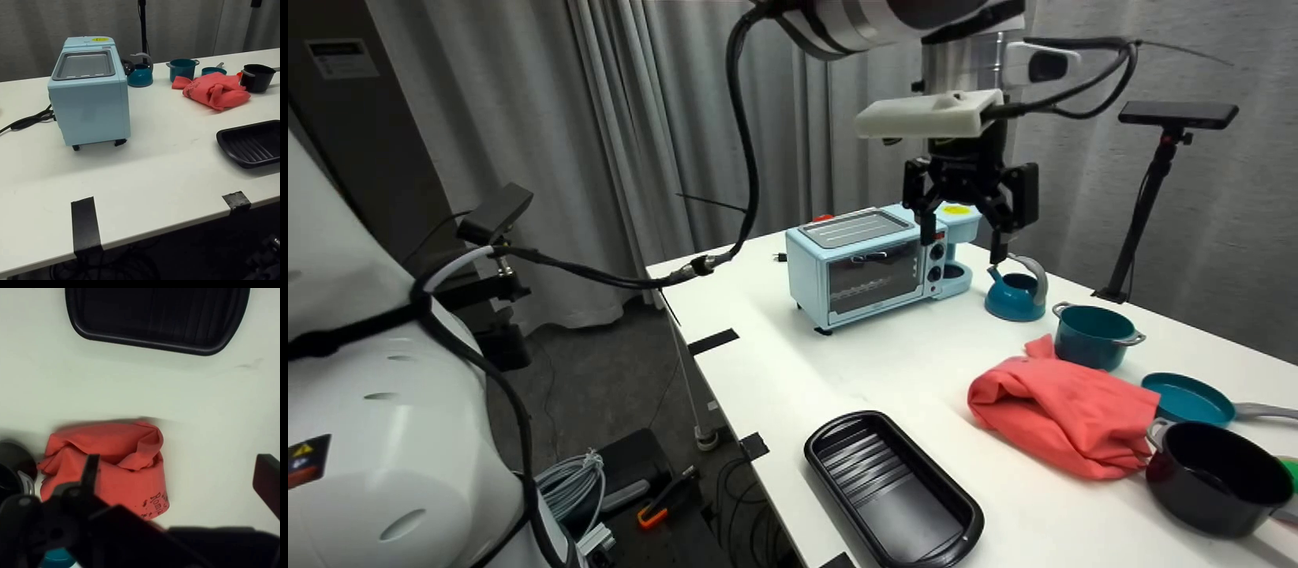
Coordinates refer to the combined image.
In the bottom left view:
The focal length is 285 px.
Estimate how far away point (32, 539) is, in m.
0.098
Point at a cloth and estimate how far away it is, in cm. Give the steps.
Location: (130, 485)
Edge pixels: (45, 478), (163, 468)
Size in the image = sqrt((163 - 45)**2 + (478 - 468)**2) = 118 px
Real size ~ 21.2 cm
Distance from the camera = focal length * real size / size in the image = 285 * 21.2 / 118 = 51.2 cm
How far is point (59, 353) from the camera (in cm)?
46.7
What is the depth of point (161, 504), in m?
0.510
